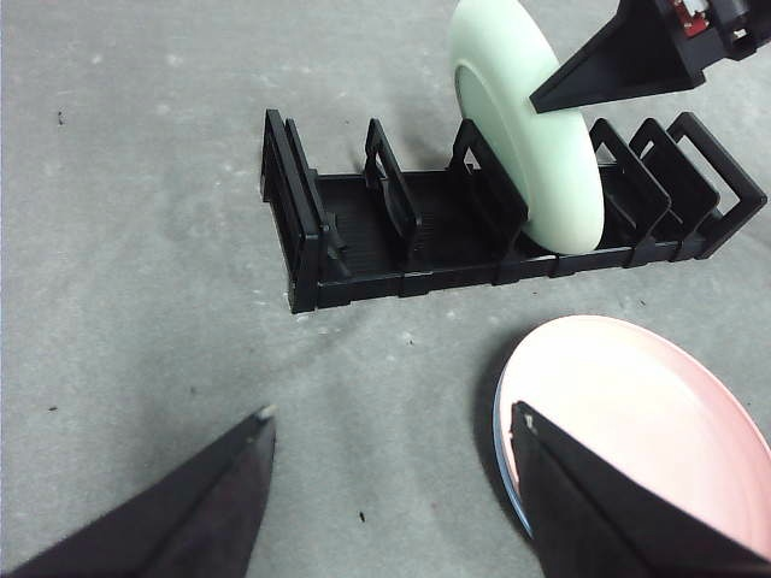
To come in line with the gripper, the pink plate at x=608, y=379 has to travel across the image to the left.
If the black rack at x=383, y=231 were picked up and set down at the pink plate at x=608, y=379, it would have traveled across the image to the right.
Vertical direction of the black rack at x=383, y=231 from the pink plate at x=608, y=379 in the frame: up
